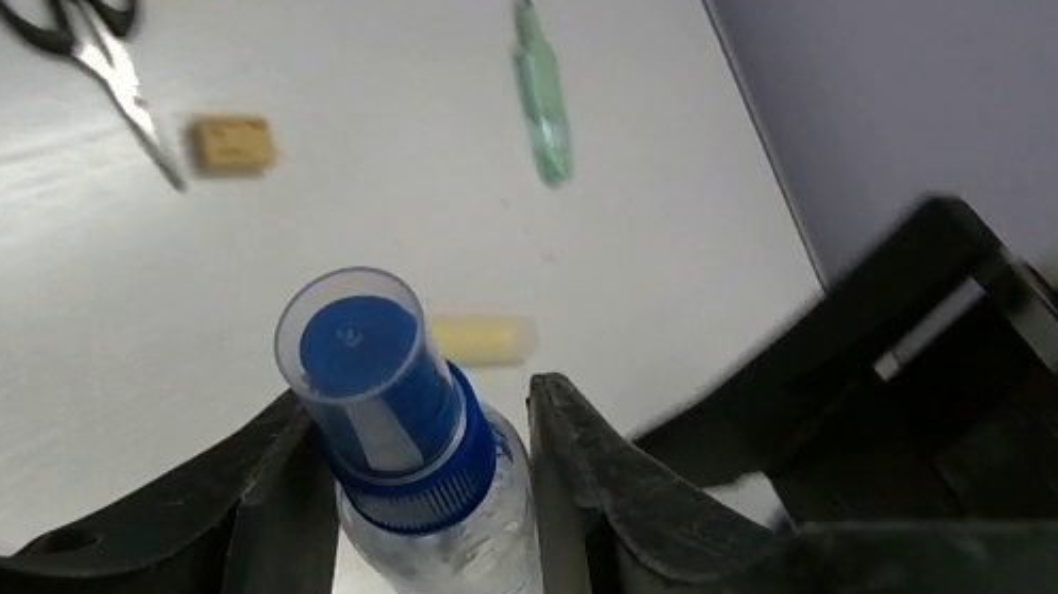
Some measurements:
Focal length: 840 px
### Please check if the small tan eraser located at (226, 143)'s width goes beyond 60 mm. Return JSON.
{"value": false}

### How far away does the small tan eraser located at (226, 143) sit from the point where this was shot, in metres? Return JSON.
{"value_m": 0.353}

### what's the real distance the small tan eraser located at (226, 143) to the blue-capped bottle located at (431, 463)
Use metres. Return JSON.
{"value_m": 0.274}

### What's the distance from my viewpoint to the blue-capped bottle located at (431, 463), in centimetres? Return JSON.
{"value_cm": 11.3}

